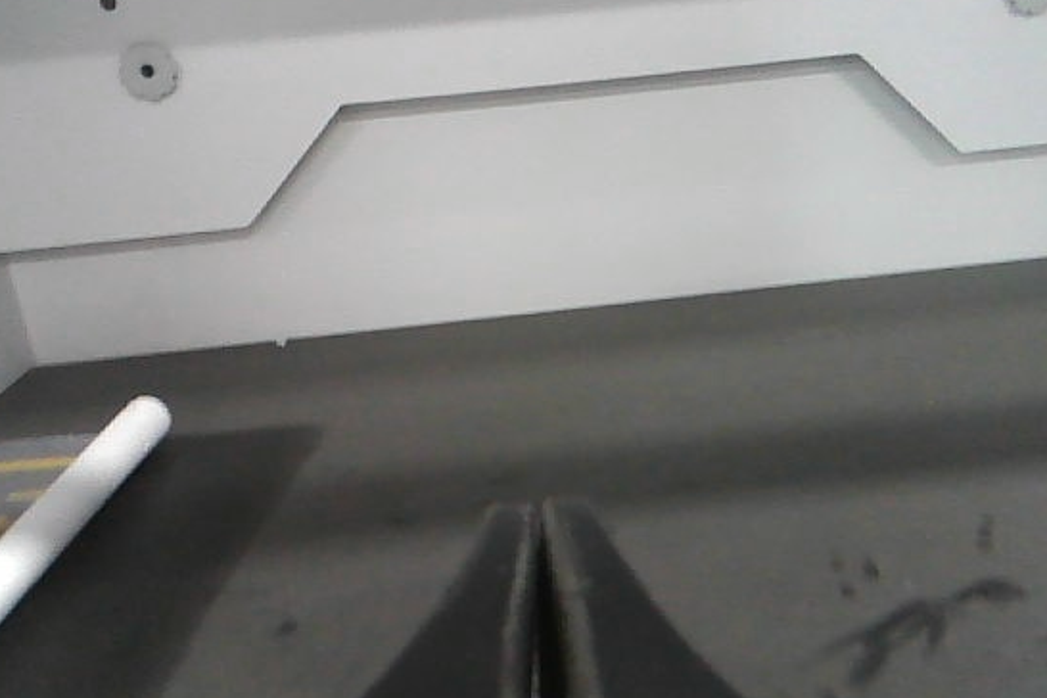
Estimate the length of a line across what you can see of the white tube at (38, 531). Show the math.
Physical size ≈ 3.1 cm
Edge pixels: (21, 516), (60, 550)
Apparent size = sqrt((60 - 21)^2 + (550 - 516)^2) = 52 px
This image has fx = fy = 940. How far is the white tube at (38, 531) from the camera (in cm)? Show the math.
Depth = focal length * physical size / apparent size = 940 * 3.1 / 52 = 56.0 cm
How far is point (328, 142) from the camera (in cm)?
93.6
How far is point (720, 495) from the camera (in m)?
0.607
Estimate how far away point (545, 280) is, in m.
1.003
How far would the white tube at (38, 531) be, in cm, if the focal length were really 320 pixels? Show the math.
Depth = focal length * physical size / apparent size = 320 * 3.1 / 52 = 19.1 cm
